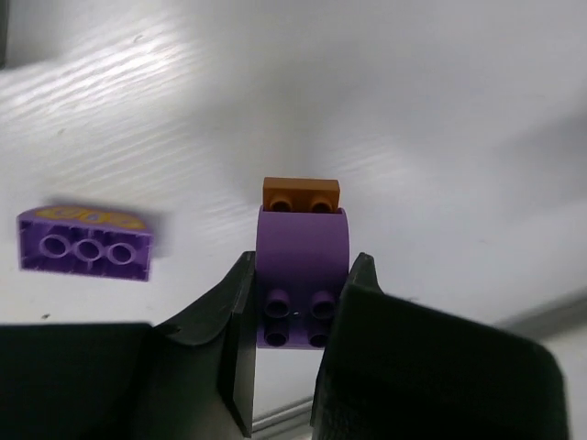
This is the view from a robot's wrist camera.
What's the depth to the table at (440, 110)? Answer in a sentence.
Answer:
Relative to the camera, the table at (440, 110) sits at a depth of 0.212 m.
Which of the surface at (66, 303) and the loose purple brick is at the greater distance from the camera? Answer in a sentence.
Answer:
Of the surface at (66, 303) and the loose purple brick, the more remote from the camera is the surface at (66, 303).
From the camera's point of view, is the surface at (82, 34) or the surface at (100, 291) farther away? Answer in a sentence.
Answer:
Between the surface at (100, 291) and the surface at (82, 34), the one lying at greater depth is the surface at (100, 291).
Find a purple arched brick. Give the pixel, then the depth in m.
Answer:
(303, 238), 0.124 m
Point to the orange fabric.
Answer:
No orange fabric in view, so I can't say.
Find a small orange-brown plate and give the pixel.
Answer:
(302, 194)
